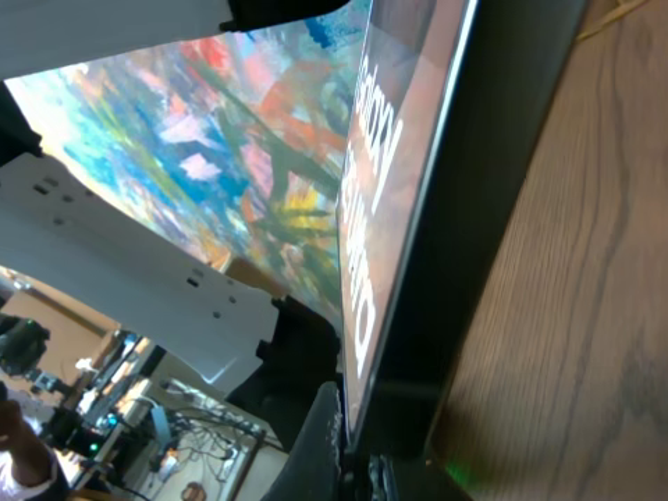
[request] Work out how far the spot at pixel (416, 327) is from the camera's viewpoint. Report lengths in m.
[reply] ~0.060 metres
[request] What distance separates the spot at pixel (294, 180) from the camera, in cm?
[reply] ~114.7 centimetres
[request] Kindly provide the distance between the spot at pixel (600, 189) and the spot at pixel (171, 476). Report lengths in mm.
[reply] ~3432 millimetres
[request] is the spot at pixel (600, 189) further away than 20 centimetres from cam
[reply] yes
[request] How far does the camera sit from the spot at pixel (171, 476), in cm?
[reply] ~311.3 centimetres
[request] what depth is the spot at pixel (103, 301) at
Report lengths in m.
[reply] ~0.286 metres
